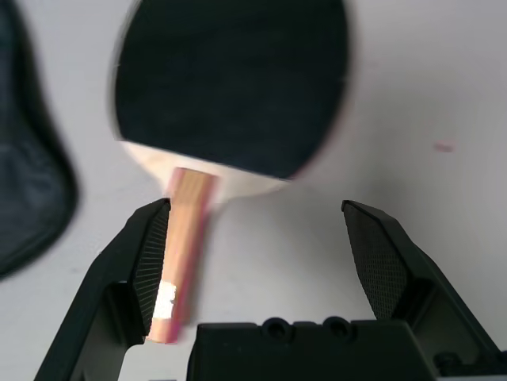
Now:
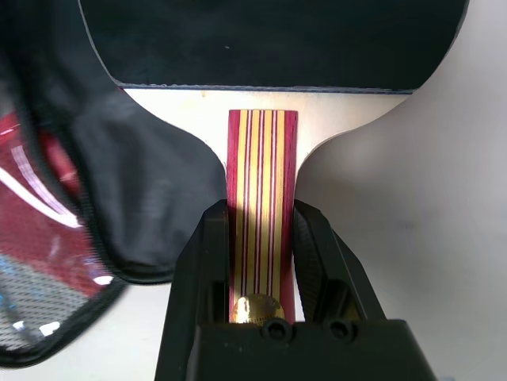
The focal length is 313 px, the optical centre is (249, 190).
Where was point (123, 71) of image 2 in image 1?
moved
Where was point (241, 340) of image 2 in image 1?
on the gripper
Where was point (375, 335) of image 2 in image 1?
on the gripper
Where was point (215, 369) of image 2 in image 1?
on the gripper
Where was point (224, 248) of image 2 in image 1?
on the gripper
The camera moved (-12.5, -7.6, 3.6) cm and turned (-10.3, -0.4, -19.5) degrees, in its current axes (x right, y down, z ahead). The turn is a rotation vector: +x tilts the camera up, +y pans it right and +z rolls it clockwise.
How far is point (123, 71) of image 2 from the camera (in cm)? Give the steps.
Match in image 1: it moved, so can't triangulate
Depth ≈ 12.2 cm
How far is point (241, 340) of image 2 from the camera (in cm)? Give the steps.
Match in image 1: it moves with the camera, so can't triangulate
Depth ≈ 6.4 cm
